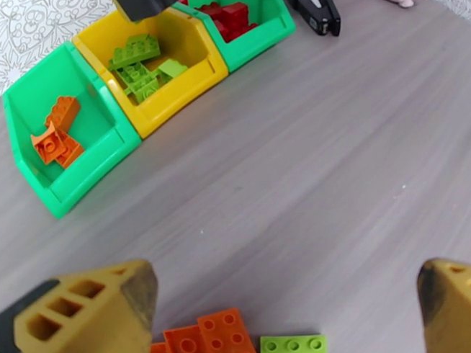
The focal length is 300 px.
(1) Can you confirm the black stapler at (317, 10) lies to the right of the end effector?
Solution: yep
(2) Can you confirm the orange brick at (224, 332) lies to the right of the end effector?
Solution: nope
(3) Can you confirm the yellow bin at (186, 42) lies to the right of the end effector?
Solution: nope
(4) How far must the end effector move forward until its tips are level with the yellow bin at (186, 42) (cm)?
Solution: 28.4 cm
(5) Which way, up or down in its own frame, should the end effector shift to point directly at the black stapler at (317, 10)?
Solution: up
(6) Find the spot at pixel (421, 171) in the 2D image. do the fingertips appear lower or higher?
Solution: lower
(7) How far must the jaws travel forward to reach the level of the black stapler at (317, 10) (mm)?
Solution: 402 mm
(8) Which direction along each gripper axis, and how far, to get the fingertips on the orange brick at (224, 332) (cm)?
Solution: left by 4.3 cm, down by 12.5 cm, forward by 3.6 cm
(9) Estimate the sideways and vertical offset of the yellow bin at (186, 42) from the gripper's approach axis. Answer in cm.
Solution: left by 11.1 cm, up by 3.2 cm
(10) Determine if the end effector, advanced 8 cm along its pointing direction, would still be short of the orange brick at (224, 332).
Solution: nope
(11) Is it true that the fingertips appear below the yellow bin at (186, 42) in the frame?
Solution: yep
